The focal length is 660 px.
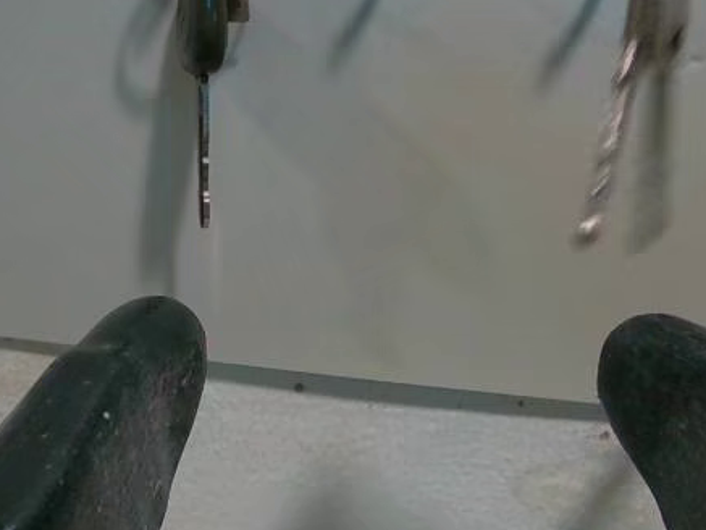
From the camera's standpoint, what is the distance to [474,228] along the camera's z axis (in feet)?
0.704

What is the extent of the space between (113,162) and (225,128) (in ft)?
0.135

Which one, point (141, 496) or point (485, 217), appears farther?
point (485, 217)

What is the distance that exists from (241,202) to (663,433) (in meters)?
0.162

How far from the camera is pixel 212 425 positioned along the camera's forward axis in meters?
0.257

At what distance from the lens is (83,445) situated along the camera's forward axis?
63 mm

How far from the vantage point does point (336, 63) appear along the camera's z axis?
0.201 meters

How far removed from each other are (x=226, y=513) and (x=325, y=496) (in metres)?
0.044

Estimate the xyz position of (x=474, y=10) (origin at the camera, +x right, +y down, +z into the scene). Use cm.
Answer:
(3.6, -7.5, 19.3)

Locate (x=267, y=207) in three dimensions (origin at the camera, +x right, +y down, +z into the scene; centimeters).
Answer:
(-2.8, -1.9, 22.0)

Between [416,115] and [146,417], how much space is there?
0.493 feet

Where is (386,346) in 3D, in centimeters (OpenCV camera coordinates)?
(1.2, 2.9, 23.4)

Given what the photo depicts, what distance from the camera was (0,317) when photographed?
0.819 feet

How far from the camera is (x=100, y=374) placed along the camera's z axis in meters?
0.072

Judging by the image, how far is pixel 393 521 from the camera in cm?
26.4

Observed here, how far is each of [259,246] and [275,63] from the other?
60 mm

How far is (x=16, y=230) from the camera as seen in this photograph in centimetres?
23.5

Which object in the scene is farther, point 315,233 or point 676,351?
point 315,233

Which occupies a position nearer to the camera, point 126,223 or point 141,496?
point 141,496

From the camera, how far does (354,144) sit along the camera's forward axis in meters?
0.209
